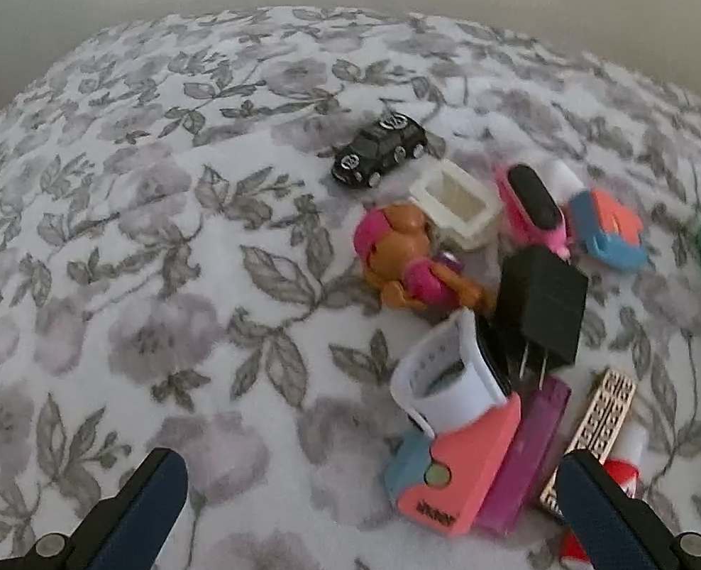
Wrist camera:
Question: Could you estimate how far the point at (362, 60) is from the camera? Measure in m. Just the number.
Answer: 0.391

Question: Quick one: depth of the point at (347, 298)? Measure in m. Just the number.
Answer: 0.237

Question: Of the point at (174, 299) and the point at (431, 415), which one is farther from the camera?
Answer: point at (174, 299)

Question: Guess how far the point at (361, 541) is from the lens. Measure in m. Just the number.
Answer: 0.166

Question: Camera-to-point at (655, 319) range? Measure in m. Just the number.
Answer: 0.215

